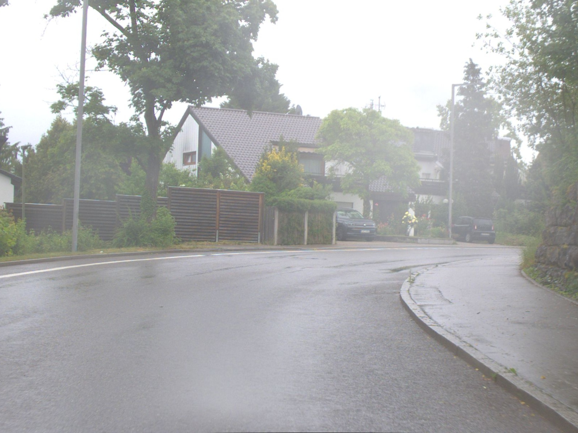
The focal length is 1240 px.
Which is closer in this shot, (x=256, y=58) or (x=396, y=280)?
(x=396, y=280)

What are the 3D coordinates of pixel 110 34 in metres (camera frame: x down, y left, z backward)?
(-6.08, 6.02, -41.66)

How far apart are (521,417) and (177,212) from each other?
37.5m

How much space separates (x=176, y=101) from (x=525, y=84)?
13599 mm

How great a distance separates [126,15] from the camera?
39.2 m

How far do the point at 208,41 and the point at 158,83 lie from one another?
225 cm

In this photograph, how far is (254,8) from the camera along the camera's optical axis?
138ft

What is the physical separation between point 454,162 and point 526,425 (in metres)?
69.1

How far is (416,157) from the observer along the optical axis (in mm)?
65233

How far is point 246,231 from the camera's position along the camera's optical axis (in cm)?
4905

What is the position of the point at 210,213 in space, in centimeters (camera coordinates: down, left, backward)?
(-14, 305, -4801)

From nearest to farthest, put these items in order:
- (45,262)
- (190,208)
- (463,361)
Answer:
1. (463,361)
2. (45,262)
3. (190,208)

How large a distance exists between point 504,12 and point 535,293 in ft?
50.0

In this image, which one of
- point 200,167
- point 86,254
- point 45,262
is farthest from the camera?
point 200,167

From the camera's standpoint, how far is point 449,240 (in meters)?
62.6

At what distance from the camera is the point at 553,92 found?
33317mm

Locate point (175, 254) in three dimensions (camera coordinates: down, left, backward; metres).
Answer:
(1.08, 3.26, -35.72)

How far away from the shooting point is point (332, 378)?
34.9ft

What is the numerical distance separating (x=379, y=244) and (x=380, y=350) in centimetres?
4188

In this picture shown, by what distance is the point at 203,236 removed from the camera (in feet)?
158

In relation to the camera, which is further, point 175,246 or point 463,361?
point 175,246

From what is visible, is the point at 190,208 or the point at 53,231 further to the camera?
the point at 190,208

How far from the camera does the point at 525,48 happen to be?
108ft
